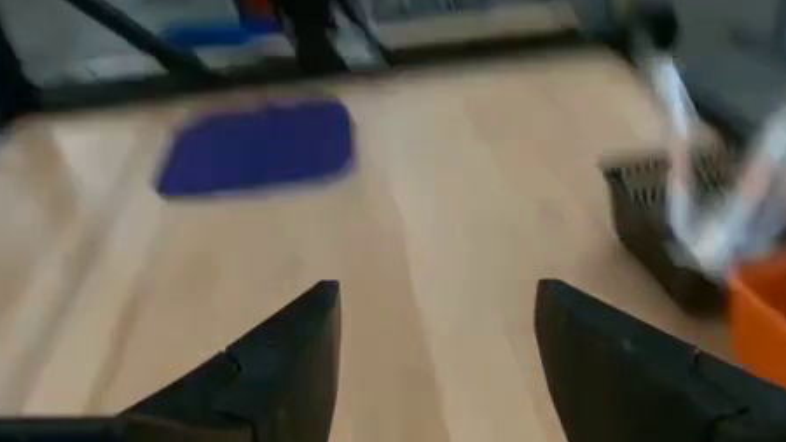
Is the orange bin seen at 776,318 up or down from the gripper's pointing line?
The gripper should go down.
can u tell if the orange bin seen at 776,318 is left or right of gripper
Right, judging by the image.
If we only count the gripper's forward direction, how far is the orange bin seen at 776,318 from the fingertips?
0.130 metres.
